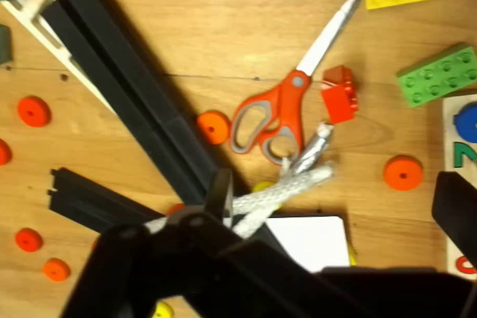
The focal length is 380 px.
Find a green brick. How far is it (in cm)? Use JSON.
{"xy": [449, 71], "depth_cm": 32.8}
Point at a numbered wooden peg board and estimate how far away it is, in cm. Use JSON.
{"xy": [476, 111], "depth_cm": 33.9}
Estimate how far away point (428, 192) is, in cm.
40.4
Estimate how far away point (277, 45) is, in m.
0.369
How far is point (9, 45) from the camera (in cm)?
42.6
